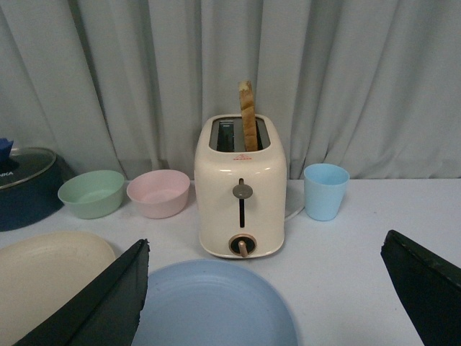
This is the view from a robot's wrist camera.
Give the two-axis move, ignoring depth, that centers the gripper on the light blue plate at (212,307). I need it in millimeters. -> Left: 32 mm, down: 252 mm.
How far does the hand need to go straight ahead to be even with the light blue plate at (212,307) in millimeters? -> Roughly 152 mm.
